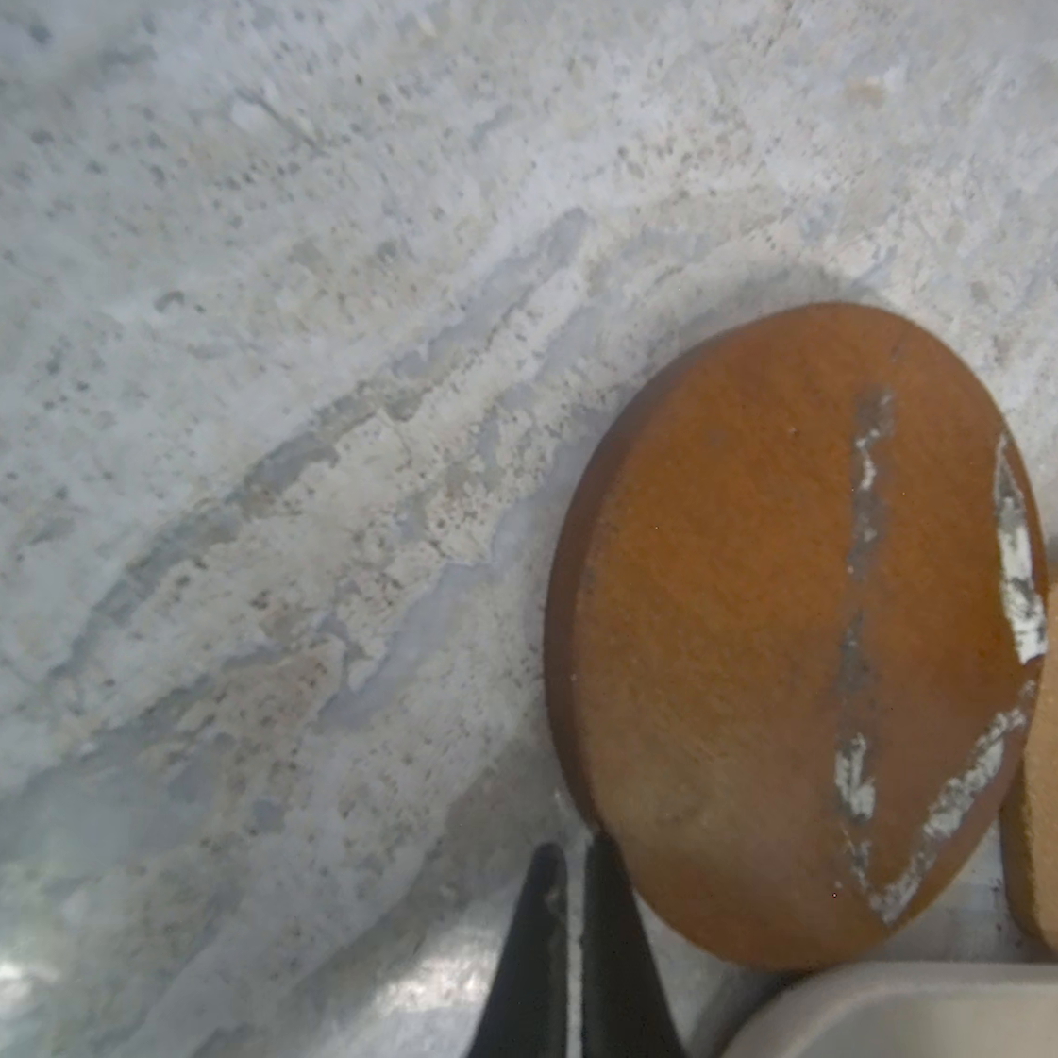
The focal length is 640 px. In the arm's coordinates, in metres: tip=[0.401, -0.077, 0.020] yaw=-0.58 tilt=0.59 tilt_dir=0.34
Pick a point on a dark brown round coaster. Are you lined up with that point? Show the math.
Dark brown round coaster: at (797, 634)
Where the gripper would land: (537, 848)
Error right in the image ≈ 0.042 m
Error up in the image ≈ 0.031 m
Image right, in the arm's axes = (cos(yaw), sin(yaw)) = (cos(-0.58), sin(-0.58)) = (0.836, -0.548)
Image up, in the arm's axes = (-sin(yaw), cos(yaw)) = (0.548, 0.836)
Move = error right * image right + error up * image up = 0.042 * (0.836, -0.548) + 0.031 * (0.548, 0.836) = (0.052, 0.003) m
New position = tip + move = (0.401, -0.077) + (0.052, 0.003) = (0.453, -0.074) m
Distance to move = sqrt(0.052^2 + 0.003^2) = 0.052 m
Lined up (within 0.02 m)? 0.052 >= 0.02, so no
